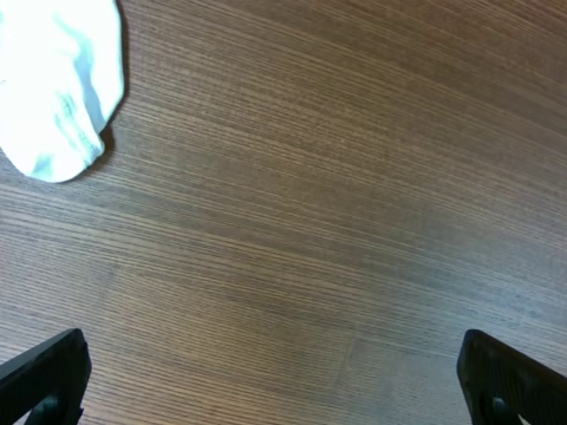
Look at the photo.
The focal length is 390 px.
Is the white cloth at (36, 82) on the gripper's right or left side?
left
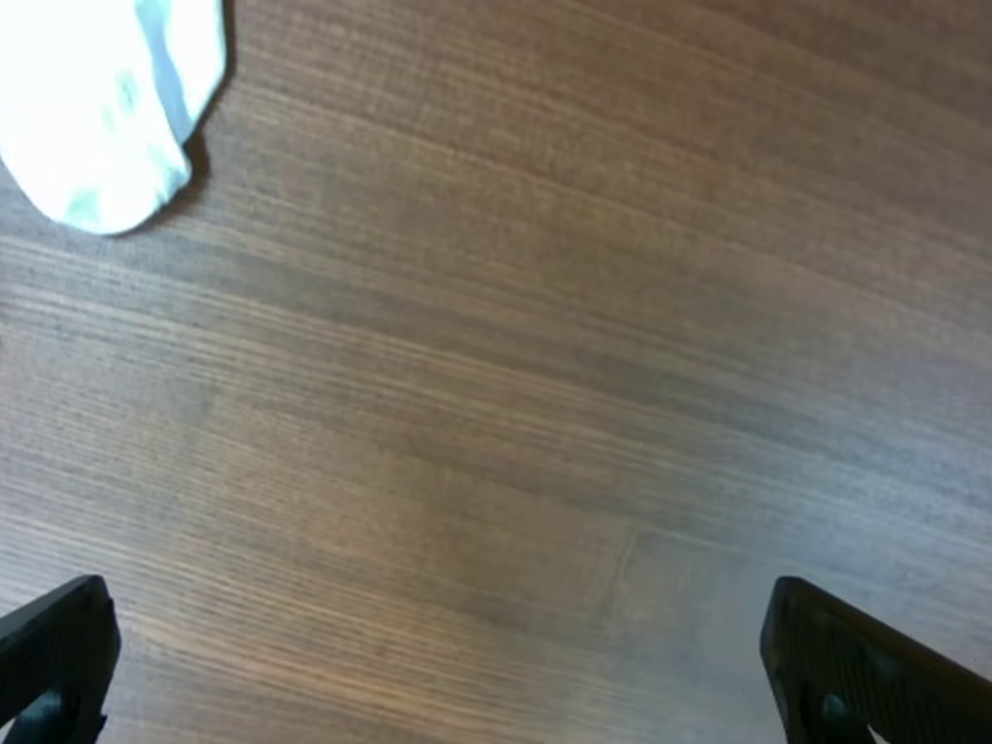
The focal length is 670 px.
Is the white cloth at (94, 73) on the gripper's right or left side?
left
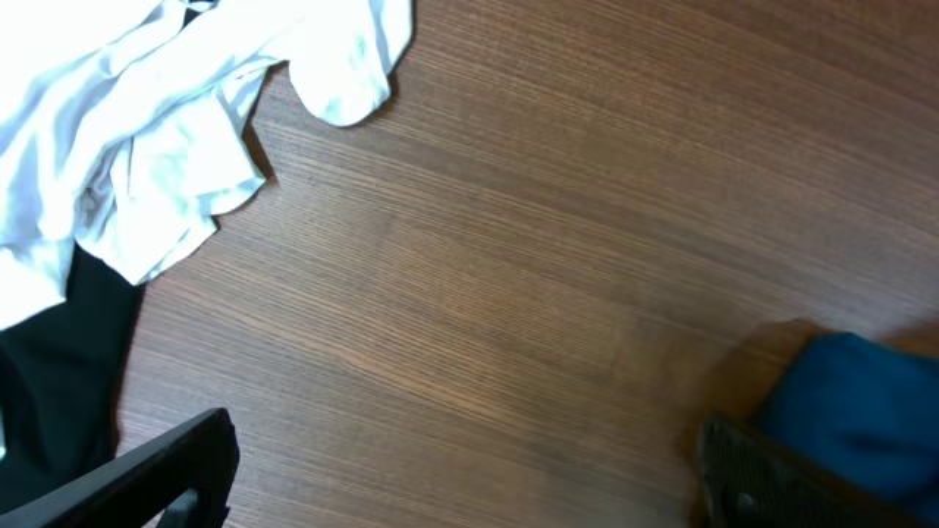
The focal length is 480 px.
Is the white cloth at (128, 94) on the gripper's right or left side?
left
